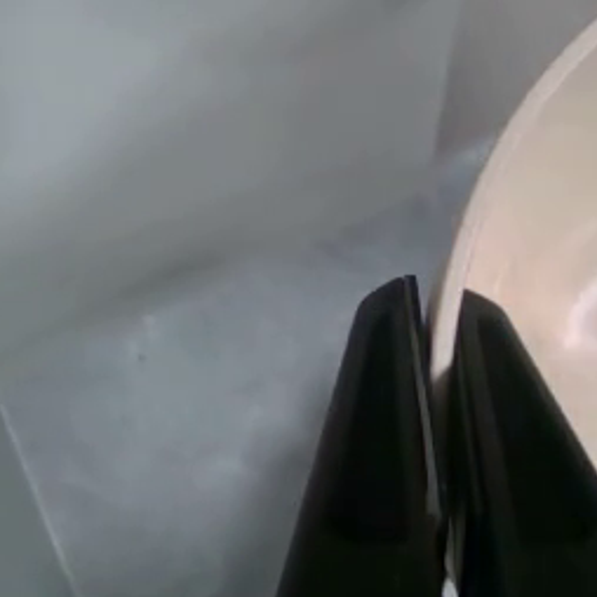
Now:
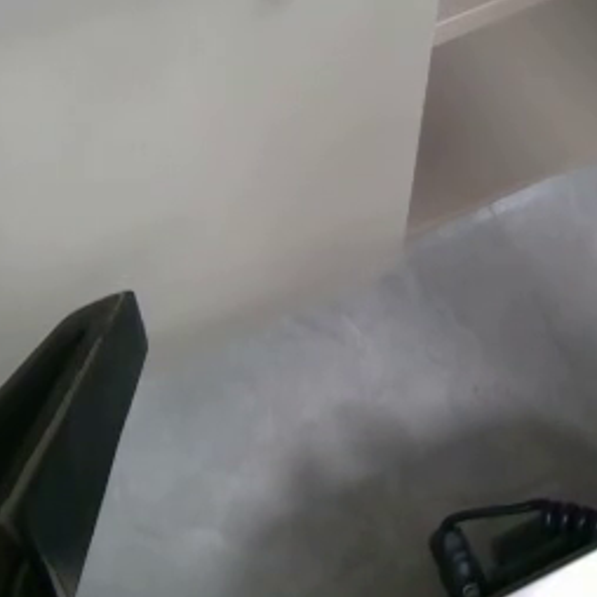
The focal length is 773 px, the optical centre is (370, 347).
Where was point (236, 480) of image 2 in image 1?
[255, 407]
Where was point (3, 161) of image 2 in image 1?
out of view
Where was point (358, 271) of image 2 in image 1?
[380, 195]
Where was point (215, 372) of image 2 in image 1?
[233, 298]
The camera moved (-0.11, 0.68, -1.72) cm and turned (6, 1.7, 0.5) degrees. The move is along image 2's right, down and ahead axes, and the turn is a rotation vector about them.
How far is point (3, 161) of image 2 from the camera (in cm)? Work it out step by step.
In image 1: out of view, so can't triangulate
Depth by eye ≈ 23.4 cm
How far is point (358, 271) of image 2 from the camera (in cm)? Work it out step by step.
In image 1: (380, 195)
Lens distortion: small
Corrected for the turn = (380, 195) rotated by (-6, -1.7, -0.5) degrees = (356, 278)
Disparity in y = 278 - 271 = 7 px, too small to triangulate
Depth by eye ≈ 56.8 cm
